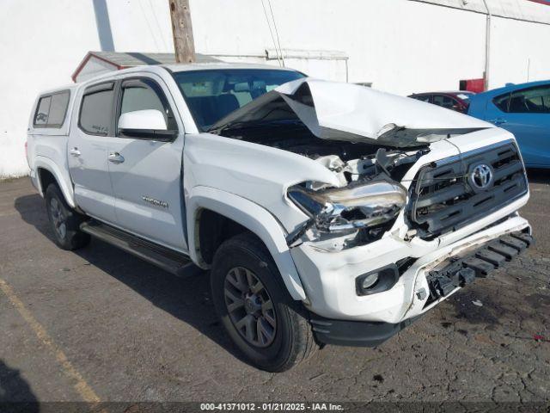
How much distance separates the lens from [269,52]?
53.3 feet

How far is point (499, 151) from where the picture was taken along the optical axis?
310 centimetres

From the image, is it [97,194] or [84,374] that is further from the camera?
[97,194]

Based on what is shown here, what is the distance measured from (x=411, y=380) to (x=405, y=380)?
0.11 ft

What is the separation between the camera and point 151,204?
12.1ft

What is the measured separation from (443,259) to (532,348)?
3.11 feet

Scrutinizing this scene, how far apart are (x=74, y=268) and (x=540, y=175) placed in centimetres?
725

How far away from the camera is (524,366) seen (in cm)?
282

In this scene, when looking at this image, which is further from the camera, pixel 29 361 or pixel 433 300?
pixel 29 361

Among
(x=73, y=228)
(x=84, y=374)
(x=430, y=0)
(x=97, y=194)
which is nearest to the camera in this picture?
(x=84, y=374)

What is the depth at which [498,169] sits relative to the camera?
10.0ft

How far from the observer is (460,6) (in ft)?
81.8

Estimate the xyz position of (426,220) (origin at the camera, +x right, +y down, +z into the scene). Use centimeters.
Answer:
(82, 8, 253)

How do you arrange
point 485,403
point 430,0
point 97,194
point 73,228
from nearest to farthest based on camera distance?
1. point 485,403
2. point 97,194
3. point 73,228
4. point 430,0

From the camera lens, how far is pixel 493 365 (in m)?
2.86

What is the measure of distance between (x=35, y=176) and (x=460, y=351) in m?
5.35

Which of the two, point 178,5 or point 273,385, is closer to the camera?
point 273,385

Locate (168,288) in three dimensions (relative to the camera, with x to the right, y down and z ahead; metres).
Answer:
(-1.01, 0.78, 4.45)

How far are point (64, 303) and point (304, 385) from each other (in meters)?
2.60

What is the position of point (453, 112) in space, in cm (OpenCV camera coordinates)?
(131, -69, 341)

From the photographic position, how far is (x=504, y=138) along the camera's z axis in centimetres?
321

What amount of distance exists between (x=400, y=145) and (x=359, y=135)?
0.30 metres

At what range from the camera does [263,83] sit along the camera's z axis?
409 cm
